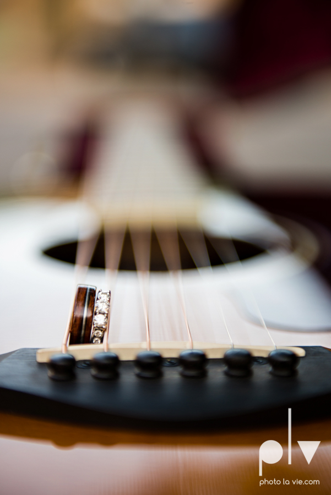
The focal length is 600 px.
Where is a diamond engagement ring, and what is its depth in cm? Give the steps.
Location: (101, 316)
Opposite edges: (96, 343), (104, 290)
Size in pixels = sqrt((104 - 96)^2 + (343 - 290)^2) = 54 px
True size: about 1.6 cm
Depth = focal length * true size / size in pixels = 600 * 1.6 / 54 = 17.8 cm
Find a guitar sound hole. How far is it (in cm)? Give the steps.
Location: (156, 252)
Opposite edges: (45, 254), (263, 251)
Size in pixels = sqrt((263 - 45)^2 + (254 - 251)^2) = 218 px
True size: about 11.6 cm
Depth = focal length * true size / size in pixels = 600 * 11.6 / 218 = 31.9 cm
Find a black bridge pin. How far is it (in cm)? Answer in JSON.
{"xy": [238, 362], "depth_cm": 15.5}
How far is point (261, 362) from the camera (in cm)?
16.3
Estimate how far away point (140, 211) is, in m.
0.363
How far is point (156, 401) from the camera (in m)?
0.144
